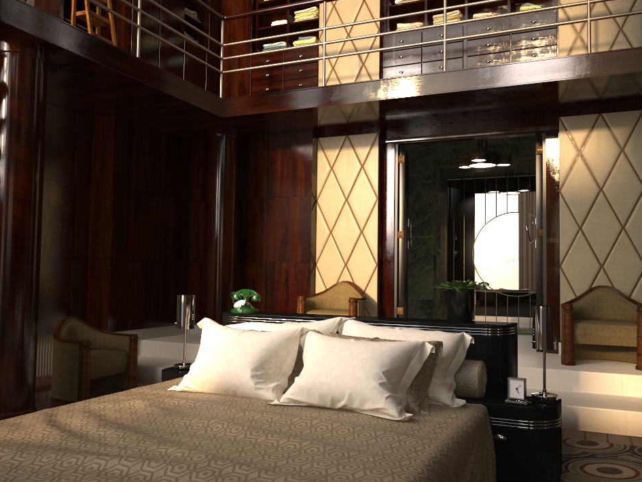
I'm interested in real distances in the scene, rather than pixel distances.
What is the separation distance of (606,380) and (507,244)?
3001mm

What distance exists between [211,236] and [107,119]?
133 centimetres

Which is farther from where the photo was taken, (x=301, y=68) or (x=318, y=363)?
(x=301, y=68)

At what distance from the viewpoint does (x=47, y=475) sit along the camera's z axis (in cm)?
148

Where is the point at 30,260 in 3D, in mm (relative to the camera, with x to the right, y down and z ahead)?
(-1681, 110, 3505)

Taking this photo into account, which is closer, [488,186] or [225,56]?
[225,56]

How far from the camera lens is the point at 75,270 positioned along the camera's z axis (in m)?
5.00

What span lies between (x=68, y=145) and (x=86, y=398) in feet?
6.98

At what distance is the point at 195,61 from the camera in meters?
5.83

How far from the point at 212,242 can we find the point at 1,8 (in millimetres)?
2628

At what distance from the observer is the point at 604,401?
11.8 feet

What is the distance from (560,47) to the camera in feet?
15.6

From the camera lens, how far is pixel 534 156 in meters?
6.31

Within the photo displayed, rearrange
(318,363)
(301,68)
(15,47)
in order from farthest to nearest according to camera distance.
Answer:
(301,68), (15,47), (318,363)

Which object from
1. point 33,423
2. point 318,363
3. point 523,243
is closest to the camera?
point 33,423

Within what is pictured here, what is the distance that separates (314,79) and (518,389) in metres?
4.00

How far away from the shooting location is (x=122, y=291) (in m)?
5.17

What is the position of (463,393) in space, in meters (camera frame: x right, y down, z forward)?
(0.60, 0.64, 2.54)

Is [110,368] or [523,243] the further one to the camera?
[523,243]

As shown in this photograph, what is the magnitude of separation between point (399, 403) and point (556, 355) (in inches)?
118

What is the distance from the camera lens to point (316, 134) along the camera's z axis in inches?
220

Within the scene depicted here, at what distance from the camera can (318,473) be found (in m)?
1.52

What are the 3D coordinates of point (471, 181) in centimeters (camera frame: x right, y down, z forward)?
(172, -69, 689)
